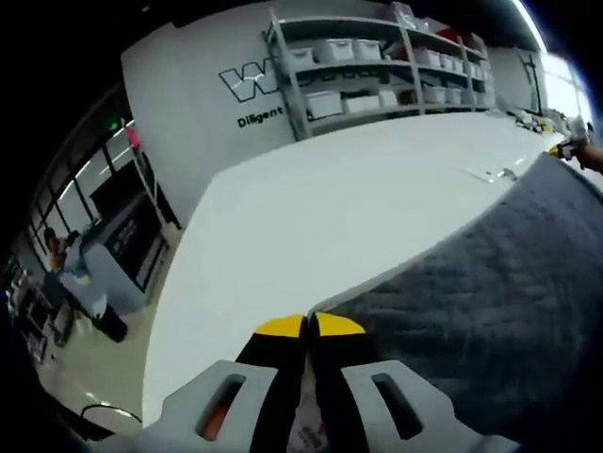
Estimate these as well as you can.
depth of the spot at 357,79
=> 205.0 centimeters
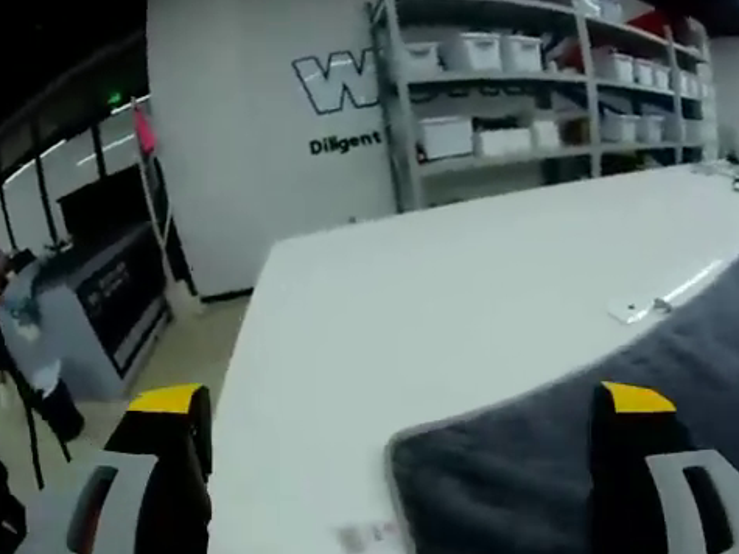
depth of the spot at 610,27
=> 160.5 centimeters
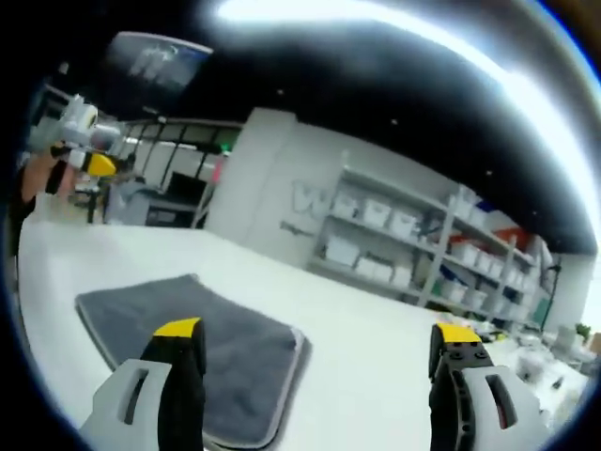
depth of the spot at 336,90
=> 203.5 centimeters
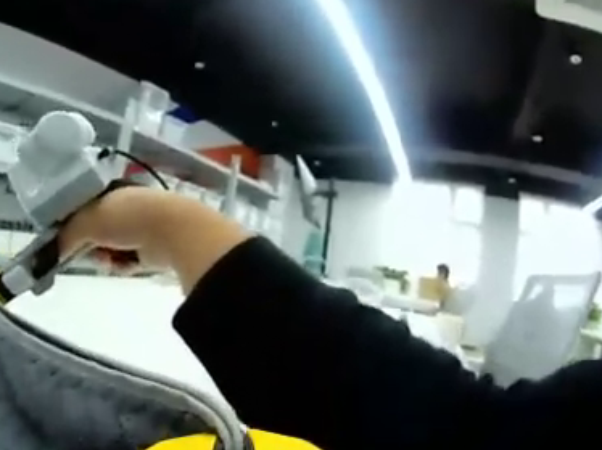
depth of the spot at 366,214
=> 589.9 centimeters
